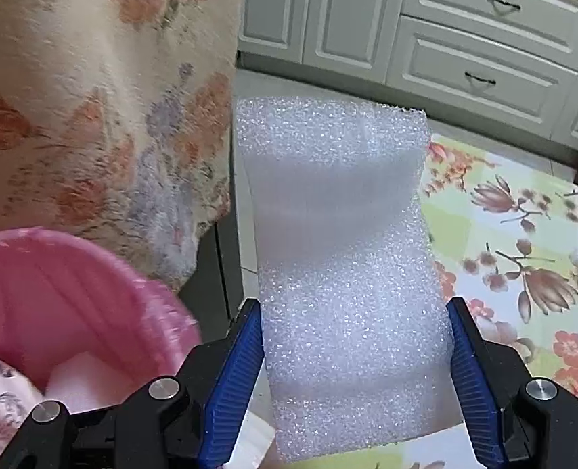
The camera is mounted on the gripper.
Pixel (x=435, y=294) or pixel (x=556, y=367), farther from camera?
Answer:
pixel (x=556, y=367)
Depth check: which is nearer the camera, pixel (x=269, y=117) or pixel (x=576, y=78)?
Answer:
pixel (x=269, y=117)
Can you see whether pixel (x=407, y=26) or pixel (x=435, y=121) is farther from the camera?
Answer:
pixel (x=435, y=121)
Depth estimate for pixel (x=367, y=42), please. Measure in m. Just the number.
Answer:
1.54
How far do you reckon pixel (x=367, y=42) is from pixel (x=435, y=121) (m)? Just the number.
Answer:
0.44
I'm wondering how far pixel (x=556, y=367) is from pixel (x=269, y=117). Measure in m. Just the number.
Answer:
0.28
